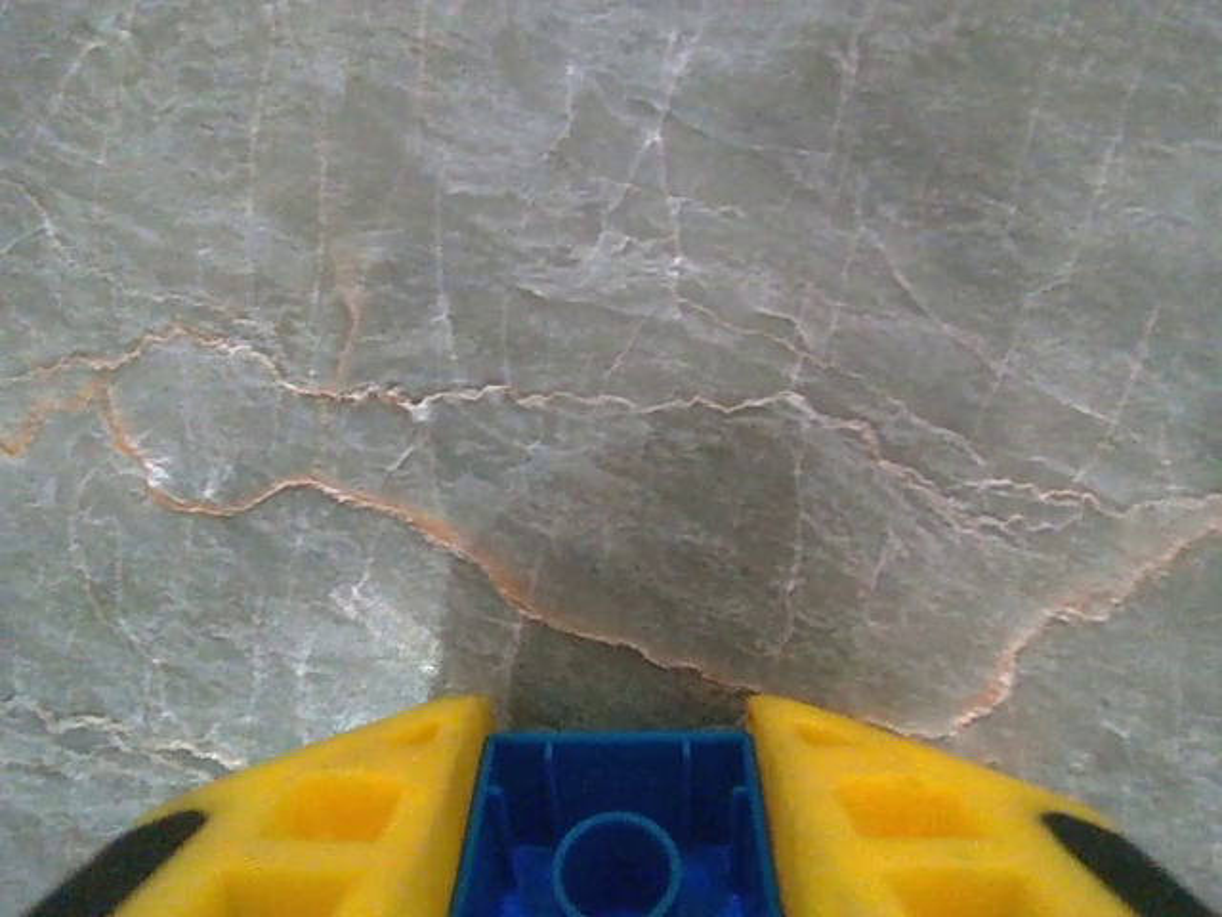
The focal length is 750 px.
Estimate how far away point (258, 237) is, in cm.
10.4
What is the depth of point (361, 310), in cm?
10.2
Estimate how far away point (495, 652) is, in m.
0.099
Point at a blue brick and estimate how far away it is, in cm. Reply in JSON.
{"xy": [615, 841], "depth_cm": 8.1}
